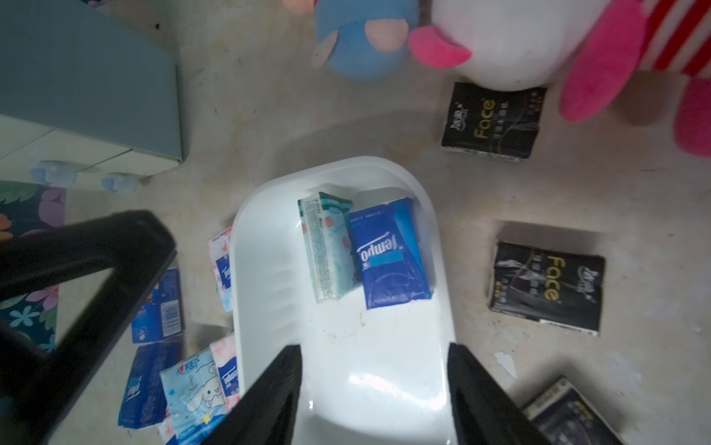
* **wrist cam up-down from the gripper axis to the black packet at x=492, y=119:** up: 67 mm
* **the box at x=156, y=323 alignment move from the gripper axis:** left: 232 mm and down: 134 mm
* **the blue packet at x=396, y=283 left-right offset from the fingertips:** right: 22 mm
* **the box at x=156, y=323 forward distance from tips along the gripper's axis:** 135 mm
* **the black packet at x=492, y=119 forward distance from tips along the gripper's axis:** 125 mm
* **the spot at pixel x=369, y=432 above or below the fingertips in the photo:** below
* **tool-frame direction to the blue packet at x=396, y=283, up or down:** down
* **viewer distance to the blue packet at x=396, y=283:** 174 mm
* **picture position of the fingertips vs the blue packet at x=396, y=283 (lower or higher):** lower
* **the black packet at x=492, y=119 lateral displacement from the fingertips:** right: 90 mm
